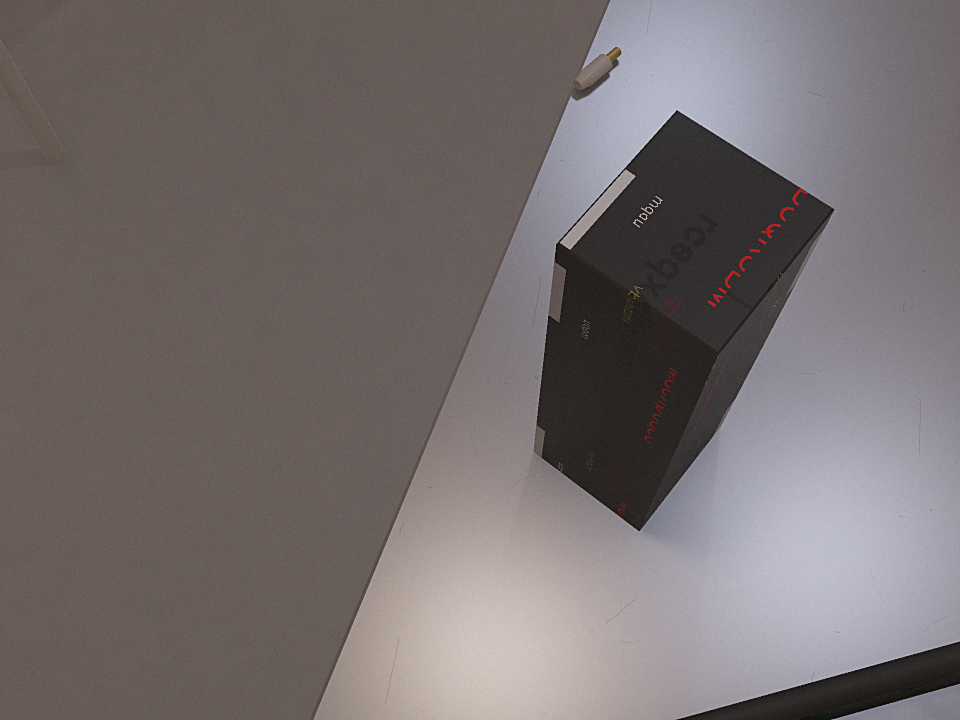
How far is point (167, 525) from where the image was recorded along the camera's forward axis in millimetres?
1374

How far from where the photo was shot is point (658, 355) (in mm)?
385

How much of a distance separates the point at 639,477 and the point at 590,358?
8.3 cm

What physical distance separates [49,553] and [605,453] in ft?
3.459

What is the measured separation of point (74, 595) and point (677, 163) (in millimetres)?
1149

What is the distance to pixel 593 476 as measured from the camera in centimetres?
52.4

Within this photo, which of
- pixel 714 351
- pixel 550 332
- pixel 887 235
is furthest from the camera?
pixel 887 235

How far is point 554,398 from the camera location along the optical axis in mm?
482

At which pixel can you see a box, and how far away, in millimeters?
(665, 311), 362 millimeters

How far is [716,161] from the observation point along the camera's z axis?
0.385 m

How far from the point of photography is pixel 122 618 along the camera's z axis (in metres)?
1.329

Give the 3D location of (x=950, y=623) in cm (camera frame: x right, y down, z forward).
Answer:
(21.5, 12.0, 52.3)

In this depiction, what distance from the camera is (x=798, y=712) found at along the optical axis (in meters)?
0.418

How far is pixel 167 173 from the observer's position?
157.8cm

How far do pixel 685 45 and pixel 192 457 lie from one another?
0.936m

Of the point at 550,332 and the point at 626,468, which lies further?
the point at 626,468

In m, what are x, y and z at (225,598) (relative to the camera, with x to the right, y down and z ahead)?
(-0.297, 0.278, 1.338)

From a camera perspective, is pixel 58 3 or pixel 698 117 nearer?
pixel 698 117
